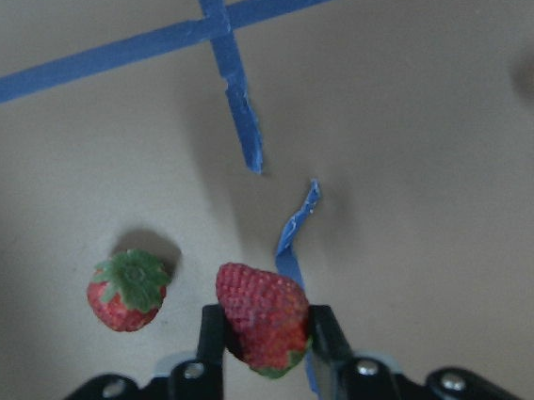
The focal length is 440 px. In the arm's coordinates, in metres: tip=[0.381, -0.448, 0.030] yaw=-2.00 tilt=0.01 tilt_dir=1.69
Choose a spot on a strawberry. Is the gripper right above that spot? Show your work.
Strawberry: pixel (126, 287)
Spot straight below the gripper: (267, 332)
Error right in the picture ≈ -0.052 m
Error up in the picture ≈ 0.016 m
Picture right, in the arm's axes = (cos(yaw), sin(yaw)) = (cos(-2.00), sin(-2.00)) = (-0.416, -0.909)
Picture up, in the arm's axes = (-sin(yaw), cos(yaw)) = (0.909, -0.416)
Move = error right × picture right + error up × picture up = -0.052 × (-0.416, -0.909) + 0.016 × (0.909, -0.416) = (0.036, 0.041) m
Goal = tip + move = (0.381, -0.448) + (0.036, 0.041) = (0.417, -0.407) m
Length of the move = √(0.036² + 0.041²) = 0.055 m
Lined up (within 0.02 m)? 0.055 ≥ 0.02, so no
